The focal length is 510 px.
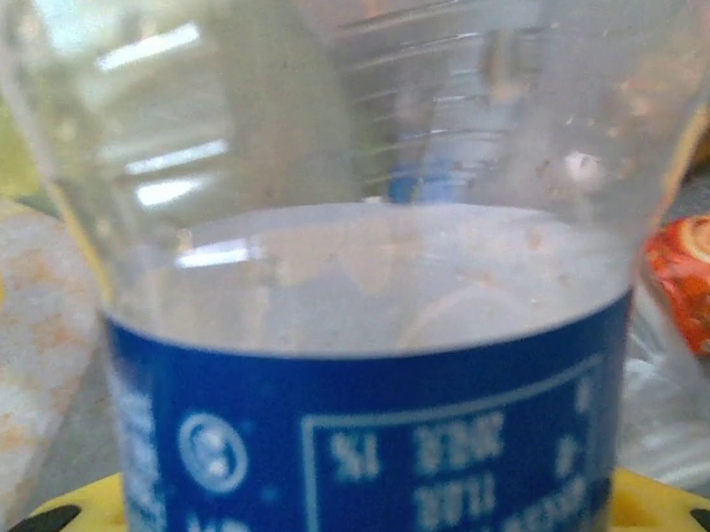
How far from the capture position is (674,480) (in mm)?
190

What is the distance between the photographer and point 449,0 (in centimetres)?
15.8

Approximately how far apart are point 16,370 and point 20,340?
0.040 m

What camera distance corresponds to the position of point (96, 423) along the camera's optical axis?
1.989 ft

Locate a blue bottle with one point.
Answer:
(366, 462)

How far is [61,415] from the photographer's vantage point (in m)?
0.739

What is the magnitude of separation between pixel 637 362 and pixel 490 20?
0.139m

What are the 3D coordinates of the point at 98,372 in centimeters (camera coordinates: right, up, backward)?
(-32.5, -13.5, -66.0)

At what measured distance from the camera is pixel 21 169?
0.868ft

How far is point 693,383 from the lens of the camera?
19.1cm

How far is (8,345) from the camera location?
0.696 meters

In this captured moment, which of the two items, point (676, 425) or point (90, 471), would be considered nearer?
point (676, 425)

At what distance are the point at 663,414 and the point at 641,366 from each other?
2.3cm

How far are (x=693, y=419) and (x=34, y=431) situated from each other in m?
0.791

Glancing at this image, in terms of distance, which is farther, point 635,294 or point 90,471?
point 90,471

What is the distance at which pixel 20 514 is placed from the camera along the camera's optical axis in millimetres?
656

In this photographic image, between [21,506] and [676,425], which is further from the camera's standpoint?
[21,506]

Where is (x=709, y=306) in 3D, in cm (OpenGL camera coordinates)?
(15.5, -1.8, -21.3)
